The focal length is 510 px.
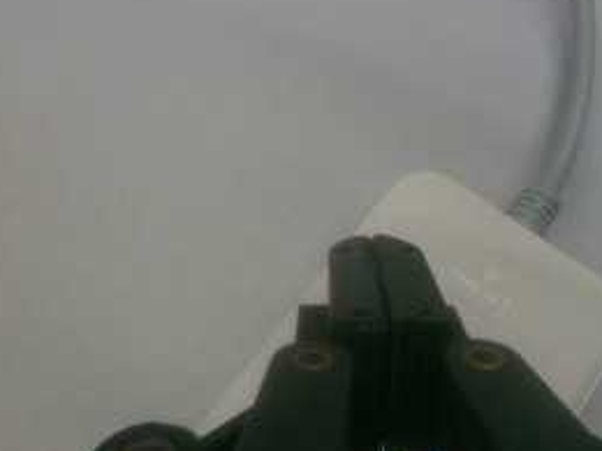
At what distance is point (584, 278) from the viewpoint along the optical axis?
0.411 ft

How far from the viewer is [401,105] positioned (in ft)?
0.581

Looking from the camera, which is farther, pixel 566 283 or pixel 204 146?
pixel 204 146

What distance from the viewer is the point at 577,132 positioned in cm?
15.4

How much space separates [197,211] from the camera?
17.4 cm

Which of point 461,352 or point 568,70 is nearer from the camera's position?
point 461,352

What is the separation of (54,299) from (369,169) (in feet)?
0.373

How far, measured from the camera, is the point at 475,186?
165mm

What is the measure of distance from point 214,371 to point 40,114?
117 millimetres

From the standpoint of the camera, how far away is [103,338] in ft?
0.537

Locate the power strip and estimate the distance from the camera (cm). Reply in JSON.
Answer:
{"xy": [517, 301], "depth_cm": 12.5}

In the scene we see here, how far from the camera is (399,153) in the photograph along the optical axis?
17.2 cm

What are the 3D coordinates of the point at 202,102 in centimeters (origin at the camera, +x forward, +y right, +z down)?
(18.7, -3.5, -4.5)

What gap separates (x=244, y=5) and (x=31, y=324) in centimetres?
13.8

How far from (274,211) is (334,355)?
103 mm

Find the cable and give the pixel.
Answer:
(577, 79)

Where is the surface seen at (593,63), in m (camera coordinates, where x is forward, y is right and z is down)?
(0.163, 0.097, -0.054)

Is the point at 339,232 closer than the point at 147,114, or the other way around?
the point at 339,232

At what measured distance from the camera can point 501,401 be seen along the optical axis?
0.060 metres
